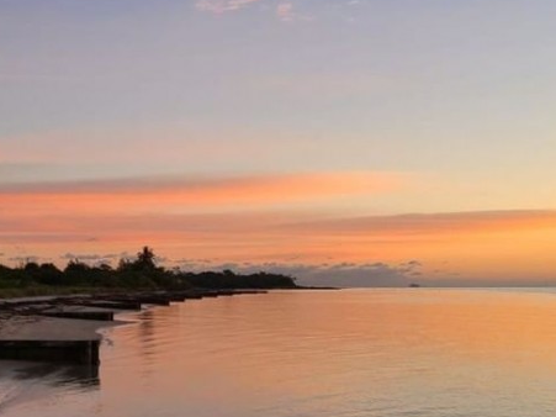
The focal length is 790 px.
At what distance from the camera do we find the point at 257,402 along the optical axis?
22.0 metres

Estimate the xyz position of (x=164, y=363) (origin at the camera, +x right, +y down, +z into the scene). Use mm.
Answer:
(-4692, 6406, 32277)

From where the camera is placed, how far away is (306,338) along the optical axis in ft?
160

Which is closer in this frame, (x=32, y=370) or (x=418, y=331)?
(x=32, y=370)

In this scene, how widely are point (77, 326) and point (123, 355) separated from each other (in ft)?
60.9

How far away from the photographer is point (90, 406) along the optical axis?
20.7 m

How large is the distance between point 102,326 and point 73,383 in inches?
1330

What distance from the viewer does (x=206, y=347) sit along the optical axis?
40.8m

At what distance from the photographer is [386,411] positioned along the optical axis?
2101cm

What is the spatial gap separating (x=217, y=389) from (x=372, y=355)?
1406 centimetres

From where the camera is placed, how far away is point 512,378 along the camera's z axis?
1152 inches

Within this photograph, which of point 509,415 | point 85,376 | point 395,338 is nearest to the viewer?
point 509,415

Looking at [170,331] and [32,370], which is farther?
[170,331]

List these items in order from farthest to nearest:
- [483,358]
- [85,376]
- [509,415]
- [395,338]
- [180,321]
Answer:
1. [180,321]
2. [395,338]
3. [483,358]
4. [85,376]
5. [509,415]

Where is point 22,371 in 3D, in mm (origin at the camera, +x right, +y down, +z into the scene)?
(-9108, 5852, 27563)

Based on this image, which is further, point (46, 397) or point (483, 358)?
point (483, 358)

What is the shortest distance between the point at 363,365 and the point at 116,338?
19.9 m

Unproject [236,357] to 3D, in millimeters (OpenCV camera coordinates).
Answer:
(-1916, 6720, 35491)

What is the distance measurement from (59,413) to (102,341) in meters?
26.4

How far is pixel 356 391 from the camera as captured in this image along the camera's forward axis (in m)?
24.7

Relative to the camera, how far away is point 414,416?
66.7 ft

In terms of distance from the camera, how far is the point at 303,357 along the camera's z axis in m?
35.9

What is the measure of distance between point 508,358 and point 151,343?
18513mm
